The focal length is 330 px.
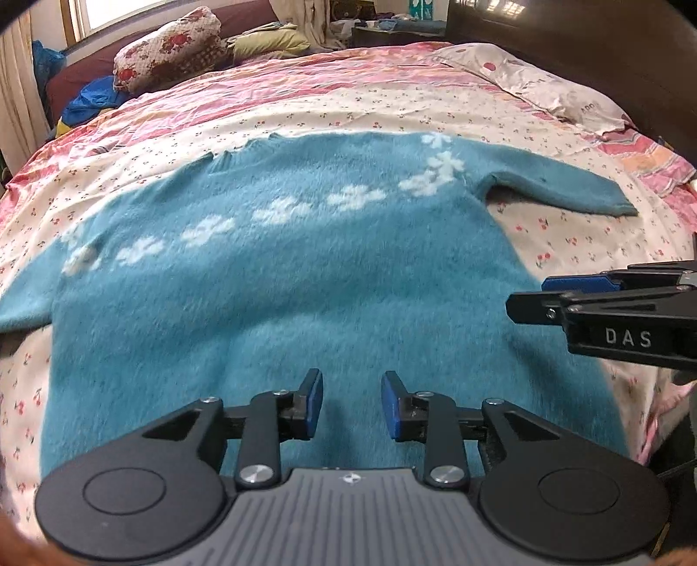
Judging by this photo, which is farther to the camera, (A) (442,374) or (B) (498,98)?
(B) (498,98)

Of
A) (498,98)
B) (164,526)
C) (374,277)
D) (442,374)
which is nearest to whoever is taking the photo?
(164,526)

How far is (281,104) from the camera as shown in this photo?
0.543 m

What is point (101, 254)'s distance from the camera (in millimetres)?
256

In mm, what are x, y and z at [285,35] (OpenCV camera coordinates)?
(-330, -1348, 1207)

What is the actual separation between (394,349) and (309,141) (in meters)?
0.296

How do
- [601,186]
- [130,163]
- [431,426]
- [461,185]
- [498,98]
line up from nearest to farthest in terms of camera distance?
1. [431,426]
2. [461,185]
3. [601,186]
4. [130,163]
5. [498,98]

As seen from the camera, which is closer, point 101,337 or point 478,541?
point 478,541

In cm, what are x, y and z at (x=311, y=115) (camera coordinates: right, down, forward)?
(-6.5, -31.1, 47.6)

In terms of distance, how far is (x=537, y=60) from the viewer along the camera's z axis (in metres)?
0.812

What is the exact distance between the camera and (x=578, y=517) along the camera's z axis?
0.038 meters

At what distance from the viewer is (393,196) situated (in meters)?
0.302

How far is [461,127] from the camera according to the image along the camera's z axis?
47.0 centimetres

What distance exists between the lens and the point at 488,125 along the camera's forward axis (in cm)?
49.3

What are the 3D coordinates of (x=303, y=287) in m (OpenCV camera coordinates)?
(-0.035, -0.011, 0.238)

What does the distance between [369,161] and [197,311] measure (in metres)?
0.245

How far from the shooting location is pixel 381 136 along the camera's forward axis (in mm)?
384

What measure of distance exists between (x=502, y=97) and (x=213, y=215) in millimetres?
790

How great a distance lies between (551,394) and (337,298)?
0.166 m

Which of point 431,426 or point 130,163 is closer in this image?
point 431,426

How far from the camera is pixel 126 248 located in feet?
0.875

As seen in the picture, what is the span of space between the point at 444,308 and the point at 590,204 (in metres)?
0.299

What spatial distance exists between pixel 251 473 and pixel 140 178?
49.8cm
